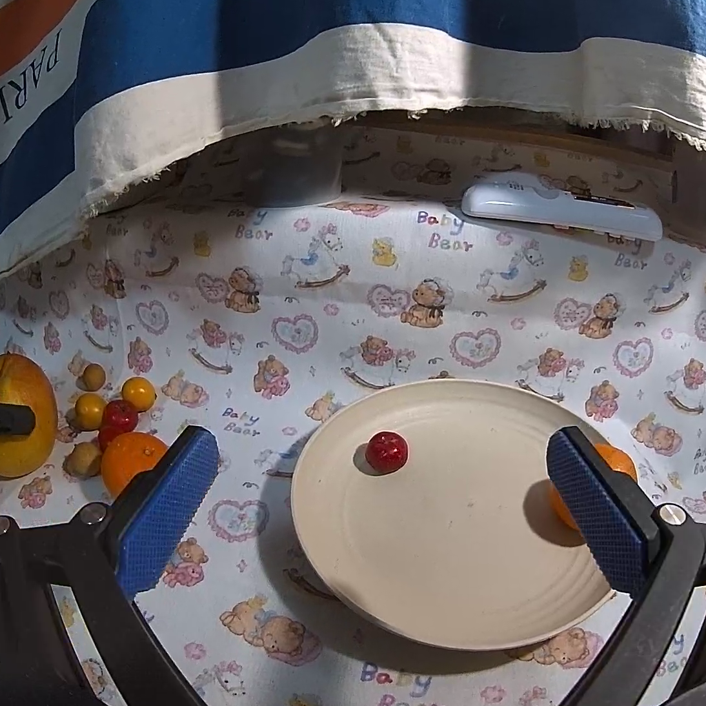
> A person stands in front of the camera, facing it. Which of their hands, left or right, is farther from the white remote?
(A) right (B) left
A
> In pixel coordinates, is x of the white remote minus x of the orange at pixel (133, 453) negative or positive?
(A) positive (B) negative
A
> If a scanner moves across this frame right to left, which of the small red fruit at pixel (384, 450) or the orange at pixel (133, 453) gets scanned earlier?
(A) the orange (B) the small red fruit
B
> After a quarter turn clockwise of the image, which of the orange at pixel (133, 453) or the white remote lies closer to the right edge?
(A) the orange (B) the white remote
B
